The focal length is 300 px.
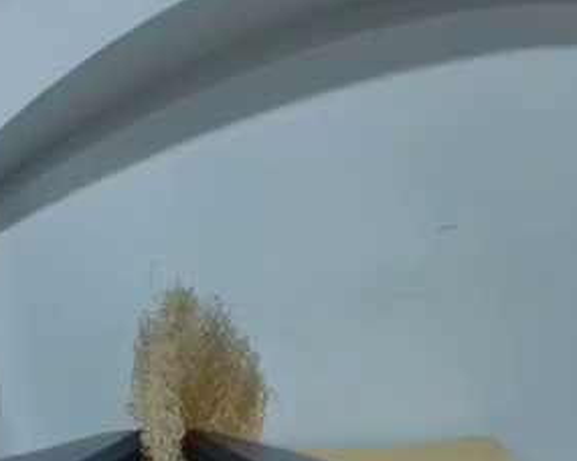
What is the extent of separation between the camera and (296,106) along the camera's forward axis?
528 mm

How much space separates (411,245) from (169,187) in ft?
1.391

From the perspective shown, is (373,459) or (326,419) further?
(326,419)

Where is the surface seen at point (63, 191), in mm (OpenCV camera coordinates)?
(-517, -115, 597)

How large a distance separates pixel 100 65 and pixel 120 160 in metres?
0.198

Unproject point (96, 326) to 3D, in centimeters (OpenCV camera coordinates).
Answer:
(-40.6, 20.6, 54.7)

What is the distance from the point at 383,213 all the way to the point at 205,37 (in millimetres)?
417

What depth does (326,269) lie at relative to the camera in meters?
0.496

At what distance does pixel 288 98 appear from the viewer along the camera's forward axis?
53.2 cm

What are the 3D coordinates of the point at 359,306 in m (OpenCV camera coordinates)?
(0.111, 0.112, 0.483)

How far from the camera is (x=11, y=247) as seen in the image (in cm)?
61.5

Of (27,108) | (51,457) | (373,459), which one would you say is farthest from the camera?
(27,108)

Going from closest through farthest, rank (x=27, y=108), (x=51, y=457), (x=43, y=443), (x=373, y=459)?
(x=51, y=457)
(x=373, y=459)
(x=27, y=108)
(x=43, y=443)

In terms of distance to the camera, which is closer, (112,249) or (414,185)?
(414,185)

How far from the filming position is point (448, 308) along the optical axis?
0.458 metres

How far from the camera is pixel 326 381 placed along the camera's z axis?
1.542 ft

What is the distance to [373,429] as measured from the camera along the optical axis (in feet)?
1.450

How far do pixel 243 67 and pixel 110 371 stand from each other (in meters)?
0.675

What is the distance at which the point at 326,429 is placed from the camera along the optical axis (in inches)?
17.86

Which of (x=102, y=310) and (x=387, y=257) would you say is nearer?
(x=387, y=257)

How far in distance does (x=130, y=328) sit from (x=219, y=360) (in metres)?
0.530

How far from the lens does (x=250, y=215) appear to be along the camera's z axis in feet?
1.718

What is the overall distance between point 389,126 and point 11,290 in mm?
971
